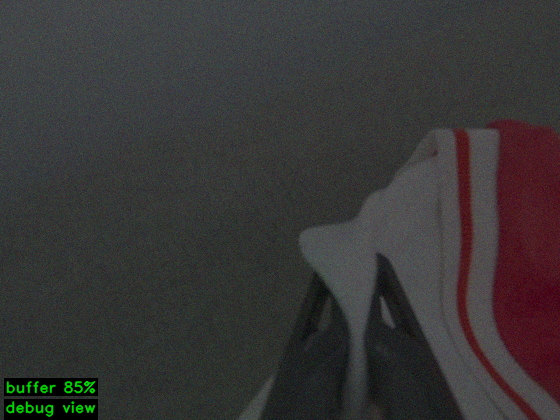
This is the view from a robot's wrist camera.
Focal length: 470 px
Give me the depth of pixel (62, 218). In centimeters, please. 20.9 cm
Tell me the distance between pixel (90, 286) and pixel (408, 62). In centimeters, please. 16.7 cm
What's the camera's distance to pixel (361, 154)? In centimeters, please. 20.2 cm
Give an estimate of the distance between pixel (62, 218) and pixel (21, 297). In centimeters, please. 3.3 cm
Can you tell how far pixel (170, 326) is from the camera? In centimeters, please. 18.6 cm
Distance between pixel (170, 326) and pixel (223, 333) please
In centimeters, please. 2.0 cm
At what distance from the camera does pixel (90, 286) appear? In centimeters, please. 19.6 cm
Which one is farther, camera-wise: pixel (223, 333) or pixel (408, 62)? pixel (408, 62)
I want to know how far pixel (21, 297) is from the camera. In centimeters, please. 20.0 cm
